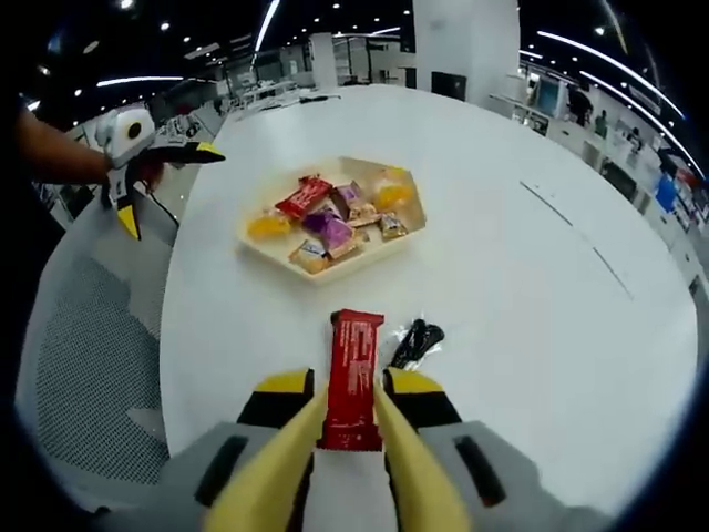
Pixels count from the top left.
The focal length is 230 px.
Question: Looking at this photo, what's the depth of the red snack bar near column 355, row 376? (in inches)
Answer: 5.0 inches.

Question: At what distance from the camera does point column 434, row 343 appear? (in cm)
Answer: 16.4 centimetres.

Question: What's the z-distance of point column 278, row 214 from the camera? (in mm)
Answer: 244 millimetres.

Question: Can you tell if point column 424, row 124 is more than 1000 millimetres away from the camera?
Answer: Nope.

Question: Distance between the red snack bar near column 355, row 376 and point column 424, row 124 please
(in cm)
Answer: 64.5 centimetres.

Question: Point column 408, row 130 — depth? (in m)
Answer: 0.499 metres.

